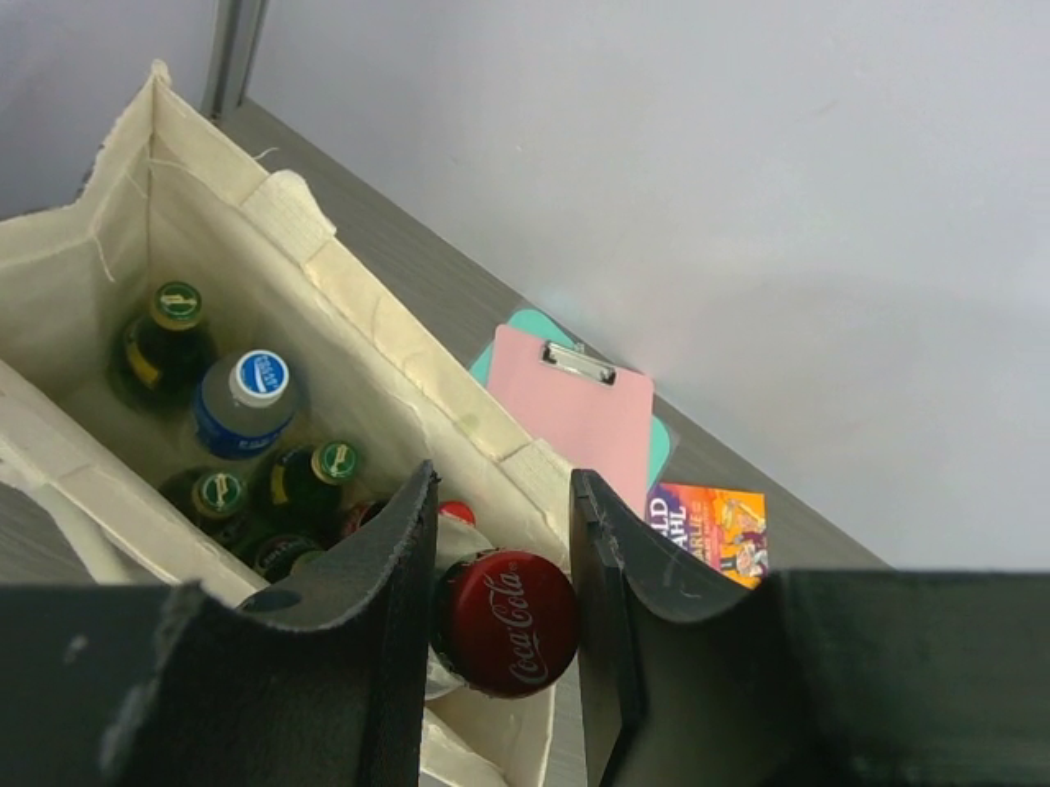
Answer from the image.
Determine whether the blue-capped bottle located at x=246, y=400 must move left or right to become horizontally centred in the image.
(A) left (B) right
(B) right
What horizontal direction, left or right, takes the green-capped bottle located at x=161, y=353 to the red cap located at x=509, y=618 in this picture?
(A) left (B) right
(B) right
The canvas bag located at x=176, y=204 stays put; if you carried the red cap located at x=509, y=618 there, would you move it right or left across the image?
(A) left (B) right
(A) left
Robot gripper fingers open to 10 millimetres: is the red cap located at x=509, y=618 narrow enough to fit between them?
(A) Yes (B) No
(B) No
